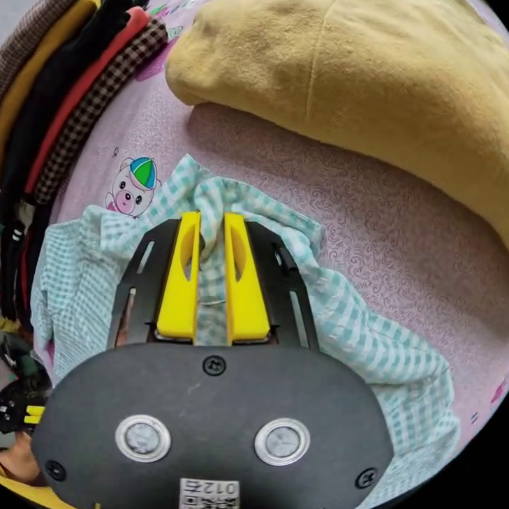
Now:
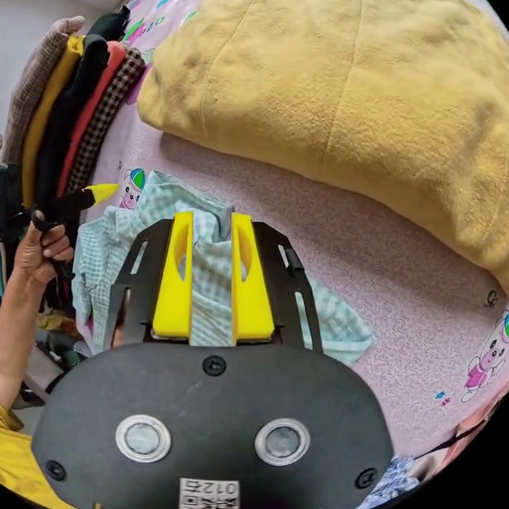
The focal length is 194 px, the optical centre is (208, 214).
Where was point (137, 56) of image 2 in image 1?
[162, 26]
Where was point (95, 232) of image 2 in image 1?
[67, 238]
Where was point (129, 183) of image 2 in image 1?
[127, 176]
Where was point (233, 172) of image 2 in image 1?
[321, 177]
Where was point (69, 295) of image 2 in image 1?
[27, 308]
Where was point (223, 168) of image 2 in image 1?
[303, 169]
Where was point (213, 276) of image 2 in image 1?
hidden
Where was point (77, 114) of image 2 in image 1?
[72, 79]
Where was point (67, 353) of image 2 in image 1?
[23, 358]
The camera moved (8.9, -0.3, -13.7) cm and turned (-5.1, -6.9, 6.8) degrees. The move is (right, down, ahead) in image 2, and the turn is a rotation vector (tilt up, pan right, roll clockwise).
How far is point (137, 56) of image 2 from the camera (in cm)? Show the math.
Same point in image 1: (162, 26)
Lens distortion: too large to triangulate
Depth by eye ~ 45.9 cm
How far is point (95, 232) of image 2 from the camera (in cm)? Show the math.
Same point in image 1: (67, 238)
Lens distortion: too large to triangulate
Depth by eye ~ 59.3 cm
